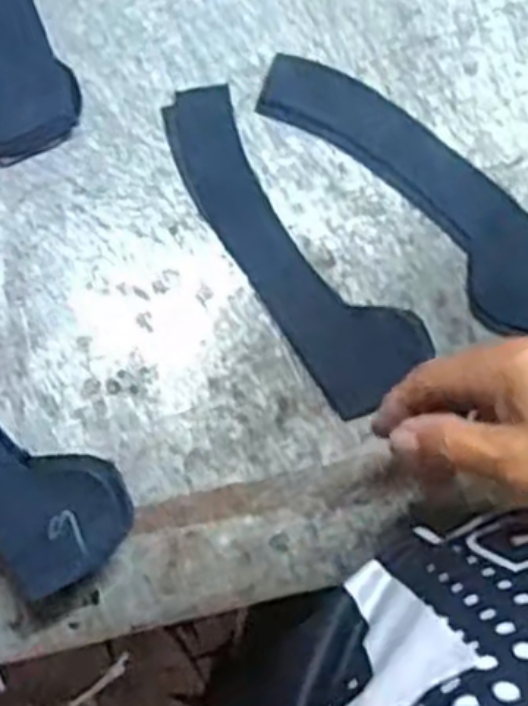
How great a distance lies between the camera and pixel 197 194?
550 mm

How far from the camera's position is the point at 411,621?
41.2cm

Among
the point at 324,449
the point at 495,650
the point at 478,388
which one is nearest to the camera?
the point at 495,650

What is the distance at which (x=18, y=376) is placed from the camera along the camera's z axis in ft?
1.720

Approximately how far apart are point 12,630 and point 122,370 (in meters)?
0.145

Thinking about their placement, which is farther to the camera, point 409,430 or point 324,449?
point 324,449

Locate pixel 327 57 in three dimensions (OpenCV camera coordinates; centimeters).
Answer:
(3.8, -17.5, 56.7)

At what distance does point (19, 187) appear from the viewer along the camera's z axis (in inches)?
21.45

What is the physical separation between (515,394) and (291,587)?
0.558ft

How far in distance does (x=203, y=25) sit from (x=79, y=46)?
7.5 centimetres

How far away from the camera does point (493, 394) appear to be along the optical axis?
0.426 m

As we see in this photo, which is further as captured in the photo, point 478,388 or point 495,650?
point 478,388

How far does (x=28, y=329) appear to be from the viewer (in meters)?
0.530

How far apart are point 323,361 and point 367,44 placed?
0.194 meters

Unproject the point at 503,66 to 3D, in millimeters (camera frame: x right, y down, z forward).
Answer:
(141, -169, 570)

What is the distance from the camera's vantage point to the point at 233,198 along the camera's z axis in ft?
1.795

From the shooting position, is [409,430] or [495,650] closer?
[495,650]

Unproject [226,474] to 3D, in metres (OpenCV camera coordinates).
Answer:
(-0.020, 0.065, 0.519)

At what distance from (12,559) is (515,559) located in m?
0.242

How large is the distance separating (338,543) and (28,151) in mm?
278

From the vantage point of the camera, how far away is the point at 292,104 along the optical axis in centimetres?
56.2

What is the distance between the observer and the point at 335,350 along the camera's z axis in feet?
1.749

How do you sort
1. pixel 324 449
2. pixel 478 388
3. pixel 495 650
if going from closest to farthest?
pixel 495 650
pixel 478 388
pixel 324 449
